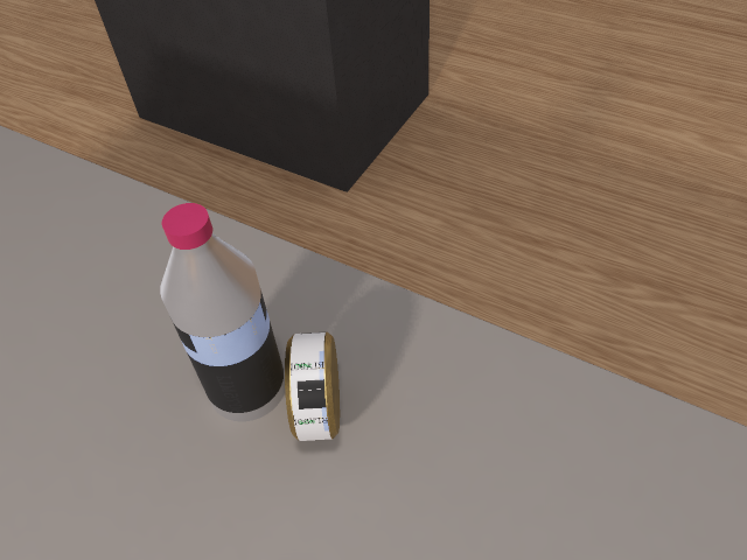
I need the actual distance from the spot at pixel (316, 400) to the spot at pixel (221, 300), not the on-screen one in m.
0.106

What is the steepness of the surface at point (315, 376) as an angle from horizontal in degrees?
22

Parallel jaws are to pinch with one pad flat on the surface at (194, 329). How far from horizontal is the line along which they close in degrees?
0

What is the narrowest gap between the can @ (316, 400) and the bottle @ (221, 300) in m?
0.012

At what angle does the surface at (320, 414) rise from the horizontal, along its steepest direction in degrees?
63

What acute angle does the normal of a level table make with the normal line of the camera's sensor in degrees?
40

